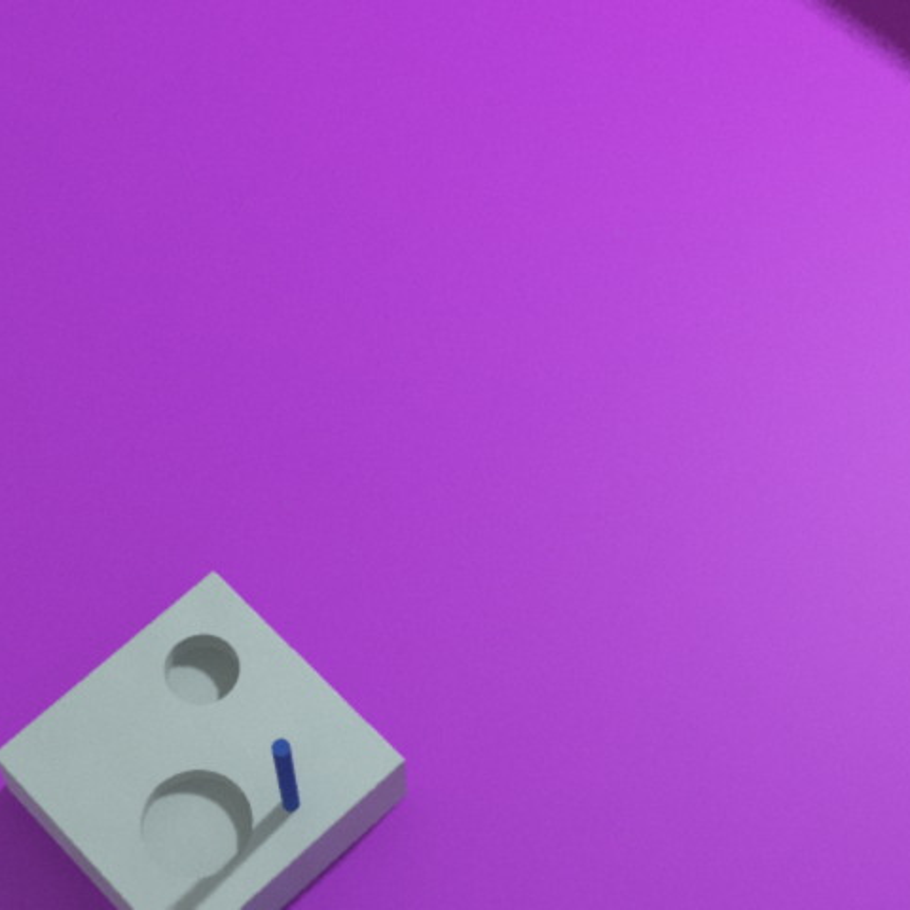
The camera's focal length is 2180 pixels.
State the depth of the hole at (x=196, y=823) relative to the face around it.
0.008 m
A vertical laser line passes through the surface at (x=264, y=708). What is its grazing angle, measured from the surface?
90°
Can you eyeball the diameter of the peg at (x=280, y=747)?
0.006 m
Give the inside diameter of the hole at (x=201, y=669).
0.026 m
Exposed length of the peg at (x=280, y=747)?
0.051 m
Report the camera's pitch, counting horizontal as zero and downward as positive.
61°
